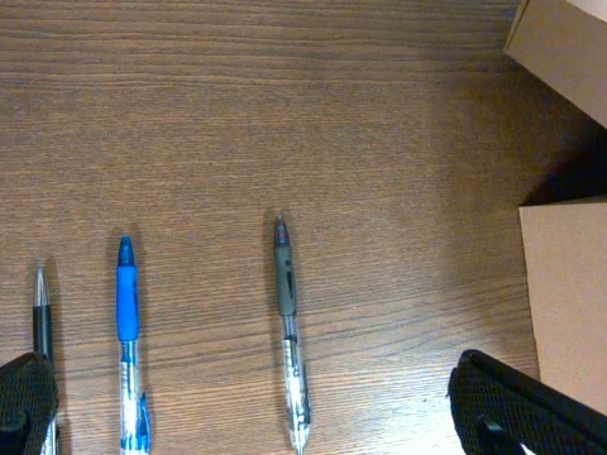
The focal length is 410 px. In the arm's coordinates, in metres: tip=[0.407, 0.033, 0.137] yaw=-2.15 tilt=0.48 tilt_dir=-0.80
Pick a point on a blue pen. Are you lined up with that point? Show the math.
Blue pen: at (135, 430)
Where the gripper would land: (229, 288)
Offset right in the image: about -0.053 m
Offset up in the image: about -0.079 m
Image right, in the arm's axes = (cos(yaw), sin(yaw)) = (cos(-2.15), sin(-2.15)) = (-0.547, -0.837)
Image up, in the arm's axes = (-sin(yaw), cos(yaw)) = (0.837, -0.547)
Move = offset right * image right + offset up * image up = -0.053 * (-0.547, -0.837) + (-0.079) * (0.837, -0.547) = (-0.037, 0.088) m
New position = tip + move = (0.407, 0.033) + (-0.037, 0.088) = (0.370, 0.121) m
Distance to move = sqrt((-0.037)^2 + 0.088^2) = 0.095 m
Lined up (within 0.02 m)? 0.095 >= 0.02, so no
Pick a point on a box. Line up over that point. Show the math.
Box: at (584, 43)
Where the gripper would land: (229, 288)
Offset right in the image: about 0.170 m
Offset up in the image: about 0.127 m
Image right, in the arm's axes = (cos(yaw), sin(yaw)) = (cos(-2.15), sin(-2.15)) = (-0.547, -0.837)
Image up, in the arm's axes = (-sin(yaw), cos(yaw)) = (0.837, -0.547)
Move = offset right * image right + offset up * image up = 0.170 * (-0.547, -0.837) + 0.127 * (0.837, -0.547) = (0.013, -0.212) m
New position = tip + move = (0.407, 0.033) + (0.013, -0.212) = (0.420, -0.179) m
Distance to move = sqrt(0.013^2 + (-0.212)^2) = 0.212 m
Lined up to begin with (within 0.02 m)? 0.212 >= 0.02, so no
